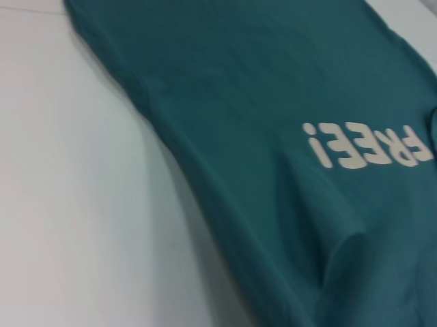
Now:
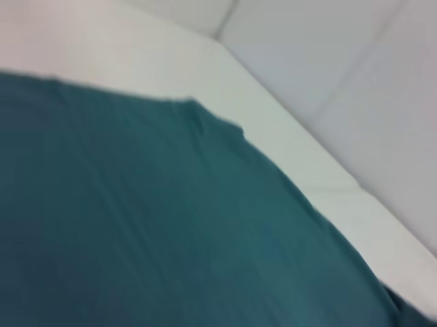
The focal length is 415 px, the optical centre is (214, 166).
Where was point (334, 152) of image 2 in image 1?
out of view
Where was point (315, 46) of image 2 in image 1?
out of view
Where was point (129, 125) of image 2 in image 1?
out of view
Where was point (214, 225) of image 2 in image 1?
[336, 80]
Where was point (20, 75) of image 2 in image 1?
out of view
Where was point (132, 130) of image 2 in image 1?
out of view
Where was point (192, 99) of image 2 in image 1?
out of view
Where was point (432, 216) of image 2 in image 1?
out of view
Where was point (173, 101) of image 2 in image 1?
out of view
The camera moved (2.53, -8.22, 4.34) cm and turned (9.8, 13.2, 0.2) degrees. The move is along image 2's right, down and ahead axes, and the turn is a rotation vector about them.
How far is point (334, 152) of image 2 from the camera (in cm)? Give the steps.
Match in image 1: out of view, so can't triangulate
Depth ~ 96.7 cm
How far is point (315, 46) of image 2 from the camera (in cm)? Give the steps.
Match in image 1: out of view, so can't triangulate
Depth ~ 99.9 cm
